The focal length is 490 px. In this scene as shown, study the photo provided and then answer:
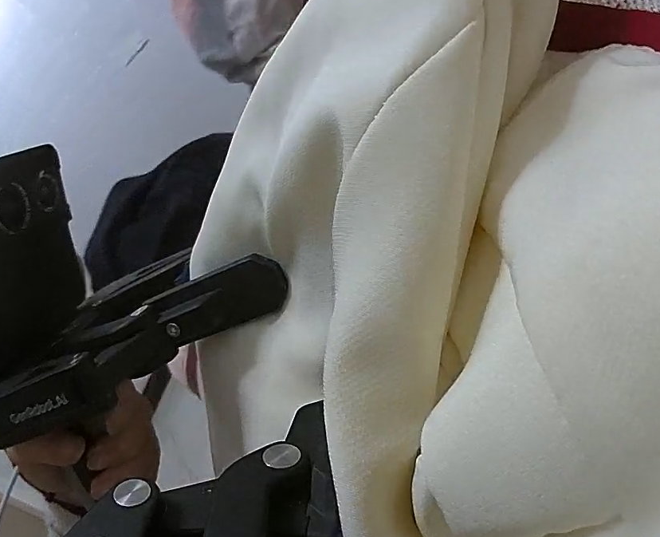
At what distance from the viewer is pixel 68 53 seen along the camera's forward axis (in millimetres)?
2013

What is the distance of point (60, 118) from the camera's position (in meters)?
2.023

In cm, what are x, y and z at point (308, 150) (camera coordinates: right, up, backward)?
(-0.5, 2.6, -10.9)

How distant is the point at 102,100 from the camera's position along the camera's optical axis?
83.16 inches

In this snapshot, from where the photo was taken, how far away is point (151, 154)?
7.367ft

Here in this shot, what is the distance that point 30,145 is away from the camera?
1.958 meters

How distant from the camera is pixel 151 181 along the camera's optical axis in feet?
1.543

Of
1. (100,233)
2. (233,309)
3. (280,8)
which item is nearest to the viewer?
(233,309)

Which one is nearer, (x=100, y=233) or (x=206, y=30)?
(x=100, y=233)

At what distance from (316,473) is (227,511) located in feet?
0.056

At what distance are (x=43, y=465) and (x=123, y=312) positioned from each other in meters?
0.075

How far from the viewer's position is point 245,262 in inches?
5.28

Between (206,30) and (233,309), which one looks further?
(206,30)

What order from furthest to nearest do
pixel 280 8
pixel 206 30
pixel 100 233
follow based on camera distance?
pixel 206 30 → pixel 280 8 → pixel 100 233

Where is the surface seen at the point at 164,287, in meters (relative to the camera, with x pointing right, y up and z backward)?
(-0.068, -0.008, -0.193)

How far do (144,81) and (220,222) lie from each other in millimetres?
2421

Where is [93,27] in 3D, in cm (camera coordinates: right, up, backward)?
(-124.3, 116.4, -205.8)

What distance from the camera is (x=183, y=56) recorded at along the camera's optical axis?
7.501 feet

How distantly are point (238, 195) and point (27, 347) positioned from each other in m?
0.109

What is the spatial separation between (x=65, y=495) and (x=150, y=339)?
116mm

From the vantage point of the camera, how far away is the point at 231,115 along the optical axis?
242.3 centimetres
